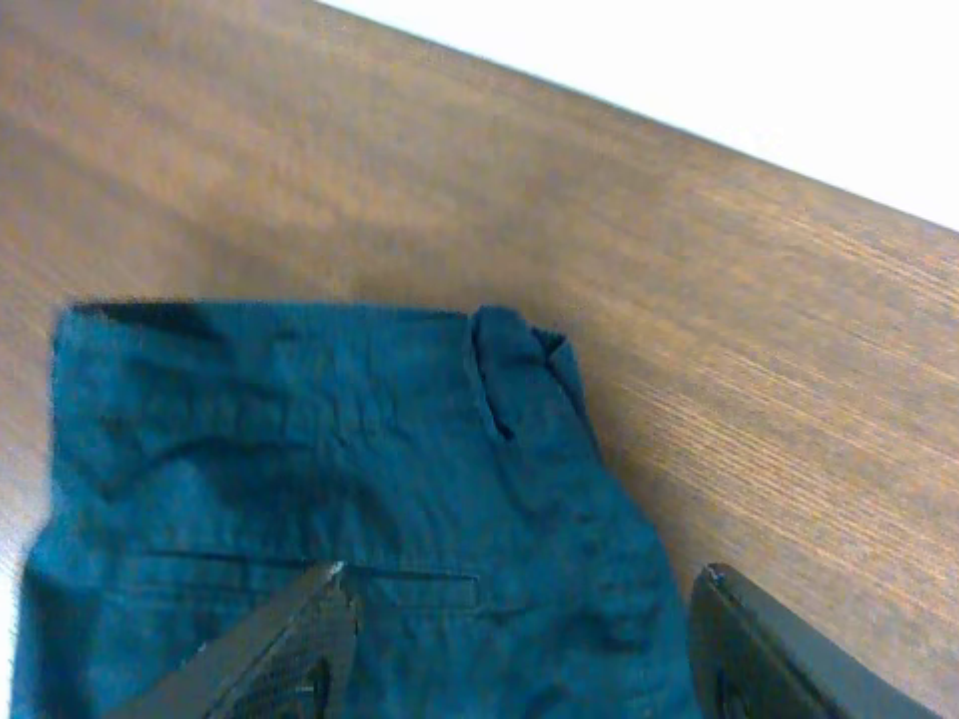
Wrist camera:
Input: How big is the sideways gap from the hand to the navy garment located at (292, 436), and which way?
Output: The left/right gap between the gripper fingers and the navy garment measures 95 mm to the left.
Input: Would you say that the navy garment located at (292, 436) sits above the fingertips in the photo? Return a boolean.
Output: True.
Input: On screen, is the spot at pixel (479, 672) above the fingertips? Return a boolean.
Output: False.
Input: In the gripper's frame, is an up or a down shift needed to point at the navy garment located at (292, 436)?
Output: To aim directly at the navy garment located at (292, 436), the end effector must shift, in its own frame, down.
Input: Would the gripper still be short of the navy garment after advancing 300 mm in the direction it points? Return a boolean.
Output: false
